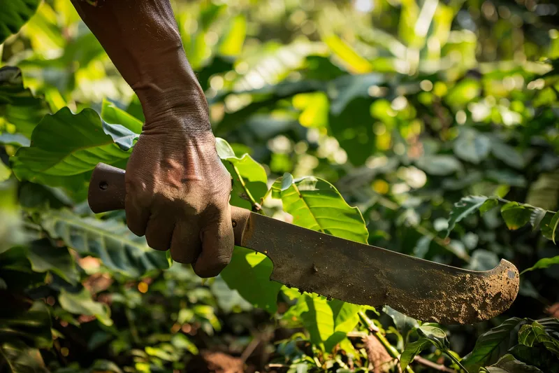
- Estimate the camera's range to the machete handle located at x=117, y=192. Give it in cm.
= 65.6
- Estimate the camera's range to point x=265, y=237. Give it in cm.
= 69.3
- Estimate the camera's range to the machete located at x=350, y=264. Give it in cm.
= 69.4
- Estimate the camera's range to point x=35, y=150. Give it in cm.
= 75.8
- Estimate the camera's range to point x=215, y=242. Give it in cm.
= 65.8
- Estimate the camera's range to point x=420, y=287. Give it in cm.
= 69.1
